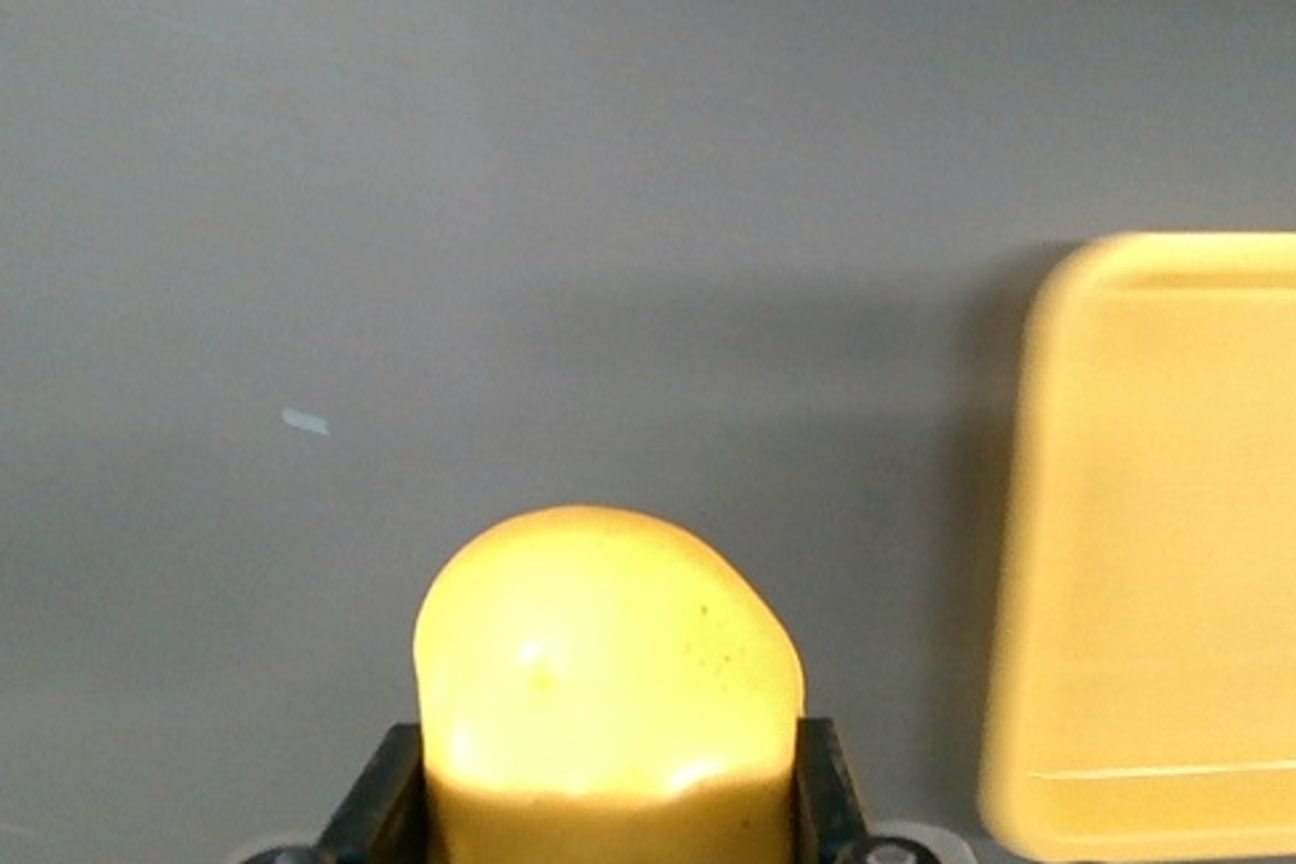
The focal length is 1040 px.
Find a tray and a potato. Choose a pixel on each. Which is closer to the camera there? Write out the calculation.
Tray: at (1270, 550), depth ≈ 41.6 cm
Potato: at (609, 657), depth ≈ 13.5 cm
Depths: 13.5 < 41.6
Answer: potato
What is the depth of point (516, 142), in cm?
35.6
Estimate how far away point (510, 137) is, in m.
0.355
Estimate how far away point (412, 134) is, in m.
0.353
